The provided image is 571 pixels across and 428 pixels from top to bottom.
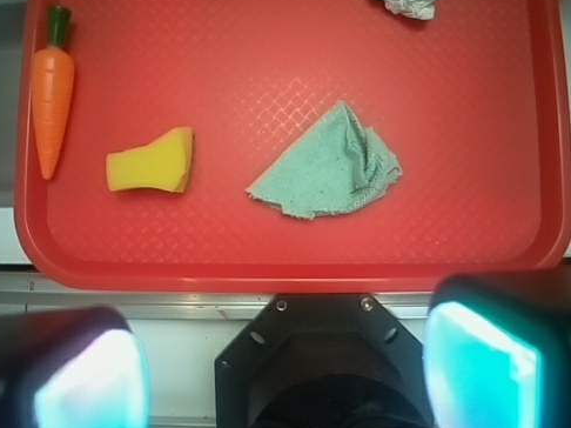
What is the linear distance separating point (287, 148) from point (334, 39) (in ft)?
0.298

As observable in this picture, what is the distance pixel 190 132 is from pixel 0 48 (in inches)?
7.05

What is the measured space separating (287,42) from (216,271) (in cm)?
17.6

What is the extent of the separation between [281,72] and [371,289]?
0.171 meters

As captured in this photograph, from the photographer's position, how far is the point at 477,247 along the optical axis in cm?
28.3

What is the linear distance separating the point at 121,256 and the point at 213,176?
0.089m

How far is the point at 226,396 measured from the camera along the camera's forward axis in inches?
10.37

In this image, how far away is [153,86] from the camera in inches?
11.14

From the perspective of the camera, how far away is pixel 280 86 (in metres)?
0.283

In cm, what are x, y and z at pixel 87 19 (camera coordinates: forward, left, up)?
(28.3, 15.3, 14.9)

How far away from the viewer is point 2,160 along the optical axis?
28.5cm

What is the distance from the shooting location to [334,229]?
0.927ft

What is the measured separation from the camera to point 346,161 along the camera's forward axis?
0.276 m

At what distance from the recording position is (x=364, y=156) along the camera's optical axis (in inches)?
10.75

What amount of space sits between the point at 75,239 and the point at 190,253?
0.283ft

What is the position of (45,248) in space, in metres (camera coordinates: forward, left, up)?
(0.275, 0.173, -0.025)

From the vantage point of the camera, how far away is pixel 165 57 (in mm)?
283

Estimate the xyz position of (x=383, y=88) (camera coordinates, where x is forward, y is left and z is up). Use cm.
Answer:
(28.3, -7.3, 9.3)
